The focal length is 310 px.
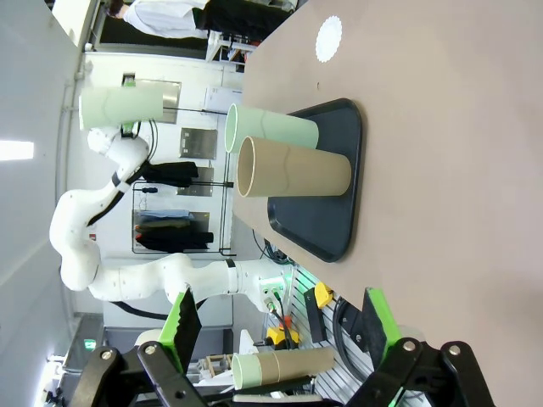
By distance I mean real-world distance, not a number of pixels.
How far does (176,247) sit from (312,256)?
12.936ft

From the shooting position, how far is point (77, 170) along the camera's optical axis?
365.5 centimetres

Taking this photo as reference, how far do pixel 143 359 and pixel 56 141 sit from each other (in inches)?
164.41

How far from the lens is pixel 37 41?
6.482 feet

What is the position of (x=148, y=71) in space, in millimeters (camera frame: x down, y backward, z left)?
(-1991, -3776, 1737)

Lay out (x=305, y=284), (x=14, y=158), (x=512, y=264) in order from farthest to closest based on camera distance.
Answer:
1. (x=14, y=158)
2. (x=305, y=284)
3. (x=512, y=264)

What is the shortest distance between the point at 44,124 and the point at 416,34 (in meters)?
3.708

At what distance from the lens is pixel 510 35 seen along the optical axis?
0.633 feet

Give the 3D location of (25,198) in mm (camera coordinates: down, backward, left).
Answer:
(-144, -2404, 2499)

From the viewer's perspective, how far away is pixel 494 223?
9.22 inches

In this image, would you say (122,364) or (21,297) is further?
(21,297)

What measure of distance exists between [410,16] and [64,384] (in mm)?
4248

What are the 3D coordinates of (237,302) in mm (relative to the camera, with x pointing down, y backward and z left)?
(1398, -4663, 551)

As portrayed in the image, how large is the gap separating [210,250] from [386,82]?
13.895 feet

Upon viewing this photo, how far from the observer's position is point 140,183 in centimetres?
396.0

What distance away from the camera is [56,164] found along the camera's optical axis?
325.1 centimetres

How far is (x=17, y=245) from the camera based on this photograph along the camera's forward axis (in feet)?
7.291

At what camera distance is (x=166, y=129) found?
397.9 centimetres

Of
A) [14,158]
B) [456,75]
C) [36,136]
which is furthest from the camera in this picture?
[36,136]

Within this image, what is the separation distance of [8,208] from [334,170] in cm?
293.4

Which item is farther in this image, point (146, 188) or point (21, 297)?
point (146, 188)

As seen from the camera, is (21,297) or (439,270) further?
(21,297)

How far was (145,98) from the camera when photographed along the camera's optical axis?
528mm
